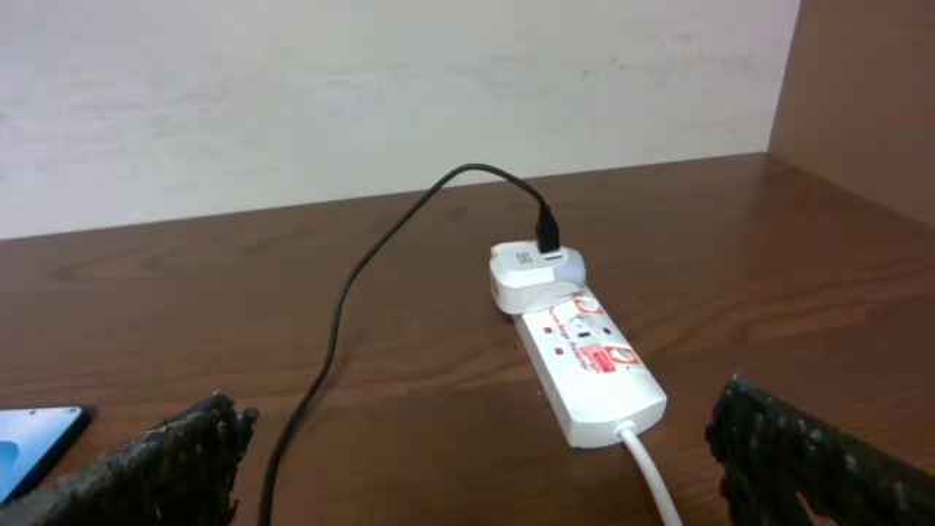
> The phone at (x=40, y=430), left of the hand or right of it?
left
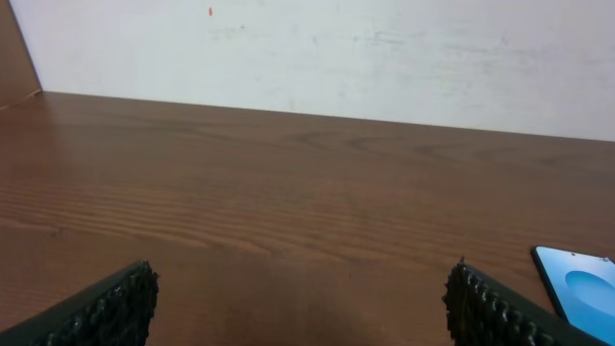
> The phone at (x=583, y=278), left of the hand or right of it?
right
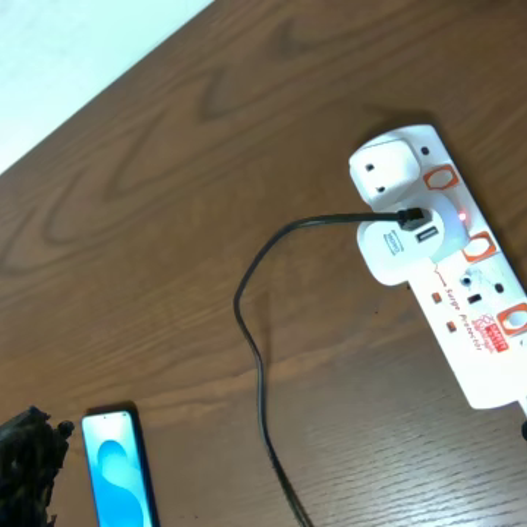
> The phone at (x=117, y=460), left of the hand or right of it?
left
